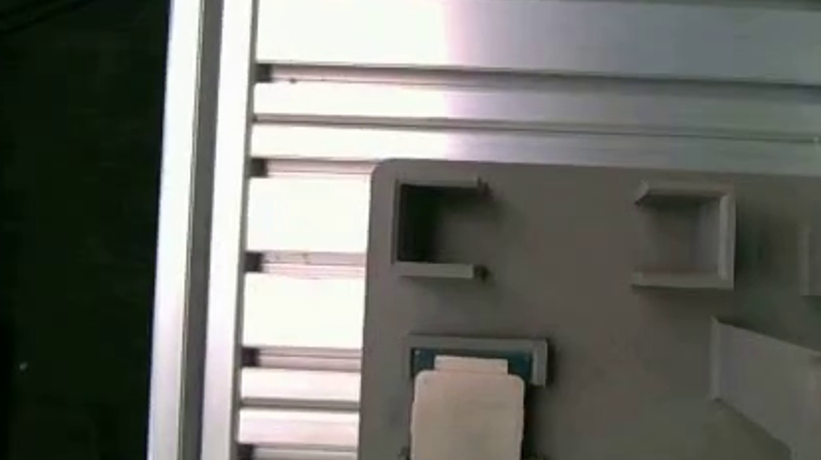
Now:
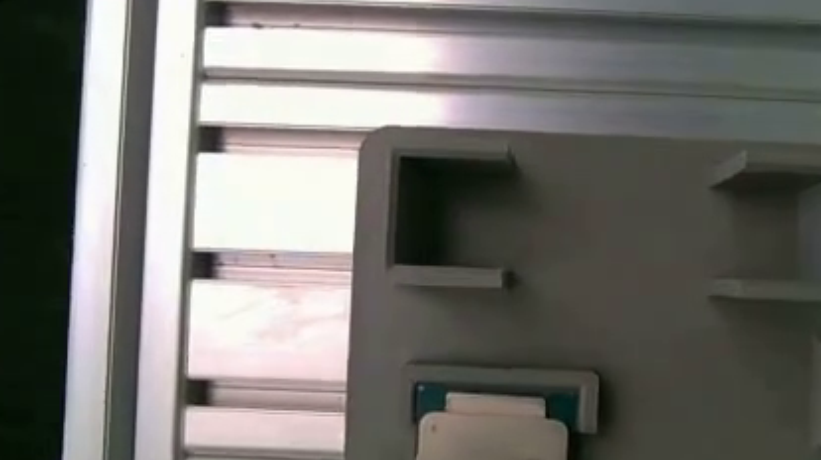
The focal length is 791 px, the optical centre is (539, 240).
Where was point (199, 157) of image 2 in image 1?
[251, 181]
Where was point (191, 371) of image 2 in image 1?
[245, 342]
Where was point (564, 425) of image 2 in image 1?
[521, 379]
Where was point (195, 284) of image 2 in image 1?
[247, 277]
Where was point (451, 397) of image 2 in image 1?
[438, 359]
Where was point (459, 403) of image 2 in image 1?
[444, 363]
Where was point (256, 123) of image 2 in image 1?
[294, 155]
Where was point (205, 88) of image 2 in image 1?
[255, 129]
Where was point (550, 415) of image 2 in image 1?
[511, 372]
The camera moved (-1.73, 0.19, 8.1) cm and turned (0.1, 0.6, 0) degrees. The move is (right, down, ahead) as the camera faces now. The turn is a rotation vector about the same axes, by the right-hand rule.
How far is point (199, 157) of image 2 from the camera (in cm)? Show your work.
Match in image 1: (251, 181)
Lens distortion: small
Corrected for the turn = (251, 181) rotated by (-0.1, -0.6, 0) degrees = (242, 182)
Shift in x = 242 - 199 = 43 px
Pixels from centre = 242 - 539 = -297 px
Depth = (focal length * move right - pixels from centre * move ahead) / shift = (791 * (-1.73) - (-297) * 8.1) / 43 = (-1368.43 - (-2405.7)) / 43 = 1037.27 / 43 = 24.1 cm
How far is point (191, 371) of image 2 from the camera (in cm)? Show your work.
Match in image 1: (245, 342)
Lens distortion: small
Corrected for the turn = (245, 342) rotated by (-0.1, -0.6, 0) degrees = (235, 344)
Shift in x = 235 - 191 = 44 px
Pixels from centre = 235 - 539 = -304 px
Depth = (focal length * move right - pixels from centre * move ahead) / shift = (791 * (-1.73) - (-304) * 8.1) / 44 = (-1368.43 - (-2462.4)) / 44 = 1093.97 / 44 = 24.9 cm
